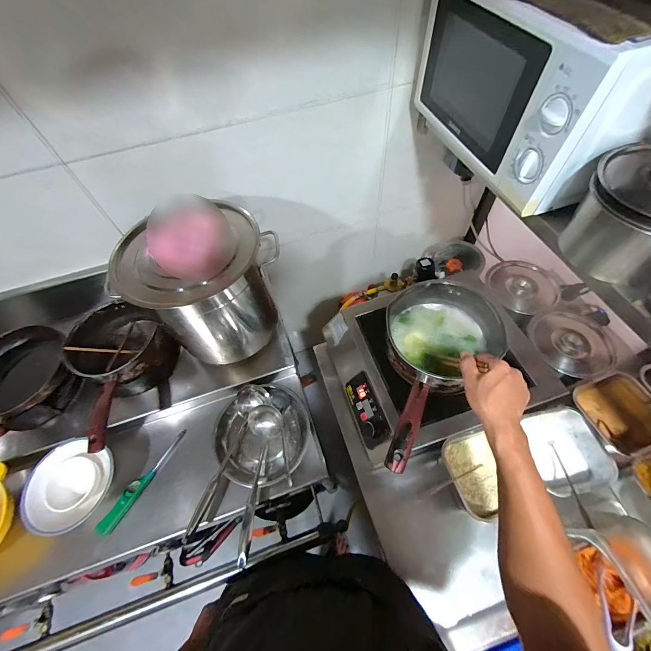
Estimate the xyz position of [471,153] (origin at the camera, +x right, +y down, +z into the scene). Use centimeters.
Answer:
(30.7, -36.2, 64.1)

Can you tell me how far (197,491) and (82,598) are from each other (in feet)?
2.18

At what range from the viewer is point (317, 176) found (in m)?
0.94

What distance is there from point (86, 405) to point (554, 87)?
4.074ft

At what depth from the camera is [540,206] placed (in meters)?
0.56

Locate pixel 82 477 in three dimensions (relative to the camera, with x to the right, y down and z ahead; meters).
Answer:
(-0.576, 0.361, 0.724)

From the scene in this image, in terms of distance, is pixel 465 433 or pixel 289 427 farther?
pixel 289 427

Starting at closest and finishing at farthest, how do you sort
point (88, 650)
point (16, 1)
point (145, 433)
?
point (16, 1) < point (145, 433) < point (88, 650)

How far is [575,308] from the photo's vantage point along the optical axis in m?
0.81

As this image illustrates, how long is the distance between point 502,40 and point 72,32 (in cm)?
86.0

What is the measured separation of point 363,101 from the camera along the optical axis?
81.0 centimetres

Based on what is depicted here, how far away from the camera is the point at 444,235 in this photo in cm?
126.1

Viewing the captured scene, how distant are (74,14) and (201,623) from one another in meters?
1.26

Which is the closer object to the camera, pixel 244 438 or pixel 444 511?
pixel 444 511

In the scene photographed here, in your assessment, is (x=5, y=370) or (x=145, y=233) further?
(x=5, y=370)

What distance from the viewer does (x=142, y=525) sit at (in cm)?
72.7

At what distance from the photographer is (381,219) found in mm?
1107

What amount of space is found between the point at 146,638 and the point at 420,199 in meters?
1.81

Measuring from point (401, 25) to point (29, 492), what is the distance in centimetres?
135.0

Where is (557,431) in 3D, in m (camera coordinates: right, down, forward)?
(0.502, 0.230, 0.661)

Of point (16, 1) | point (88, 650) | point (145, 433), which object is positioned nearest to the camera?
point (16, 1)

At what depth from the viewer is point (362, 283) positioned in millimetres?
1361

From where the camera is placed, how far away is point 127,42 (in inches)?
30.32
